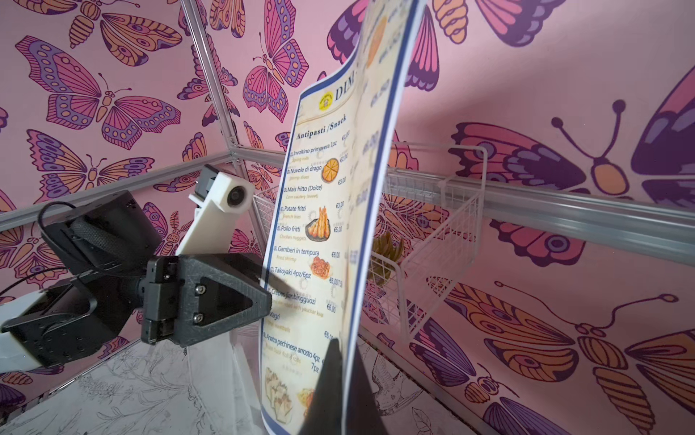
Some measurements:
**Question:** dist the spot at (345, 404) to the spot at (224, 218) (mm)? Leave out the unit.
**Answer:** 214

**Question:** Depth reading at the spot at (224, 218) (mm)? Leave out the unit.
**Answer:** 240

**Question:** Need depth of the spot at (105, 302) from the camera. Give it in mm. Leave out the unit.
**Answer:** 234

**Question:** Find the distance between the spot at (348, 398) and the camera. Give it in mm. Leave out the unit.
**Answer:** 66

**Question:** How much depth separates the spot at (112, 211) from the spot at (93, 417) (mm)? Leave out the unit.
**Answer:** 314

